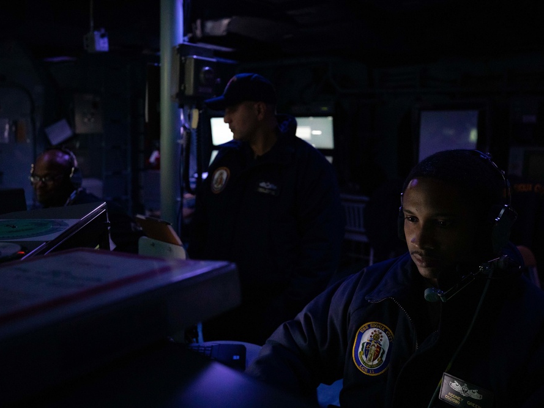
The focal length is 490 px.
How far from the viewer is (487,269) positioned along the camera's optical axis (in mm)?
1058

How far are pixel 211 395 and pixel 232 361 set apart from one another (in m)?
0.67

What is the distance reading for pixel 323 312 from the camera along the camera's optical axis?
1.29 m

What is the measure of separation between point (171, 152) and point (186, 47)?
56 centimetres

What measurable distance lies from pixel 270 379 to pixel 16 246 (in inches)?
24.9

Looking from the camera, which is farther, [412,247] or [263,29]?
[263,29]

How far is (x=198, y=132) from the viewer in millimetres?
2888

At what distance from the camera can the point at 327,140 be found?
20.0 ft

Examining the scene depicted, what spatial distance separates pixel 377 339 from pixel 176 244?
54 cm

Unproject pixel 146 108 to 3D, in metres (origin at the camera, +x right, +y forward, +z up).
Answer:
(-0.72, 2.77, 0.55)

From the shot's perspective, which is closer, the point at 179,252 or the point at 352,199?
the point at 179,252

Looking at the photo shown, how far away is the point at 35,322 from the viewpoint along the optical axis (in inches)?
13.6

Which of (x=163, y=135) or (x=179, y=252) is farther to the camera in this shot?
(x=163, y=135)

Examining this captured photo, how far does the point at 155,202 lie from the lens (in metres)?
5.92

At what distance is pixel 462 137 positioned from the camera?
5270 millimetres

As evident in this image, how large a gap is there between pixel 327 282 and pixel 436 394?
3.96ft

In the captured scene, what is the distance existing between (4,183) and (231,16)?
3.37m

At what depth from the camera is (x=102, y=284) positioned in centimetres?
41

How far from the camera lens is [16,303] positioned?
37 centimetres

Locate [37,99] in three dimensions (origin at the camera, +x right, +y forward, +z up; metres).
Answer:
(-2.92, 6.01, 1.30)

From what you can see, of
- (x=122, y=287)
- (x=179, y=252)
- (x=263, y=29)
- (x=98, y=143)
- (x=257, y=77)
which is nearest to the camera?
(x=122, y=287)

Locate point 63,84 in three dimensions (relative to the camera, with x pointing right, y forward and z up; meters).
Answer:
(-3.08, 7.15, 1.77)

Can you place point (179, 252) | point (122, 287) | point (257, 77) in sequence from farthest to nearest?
point (257, 77) > point (179, 252) > point (122, 287)
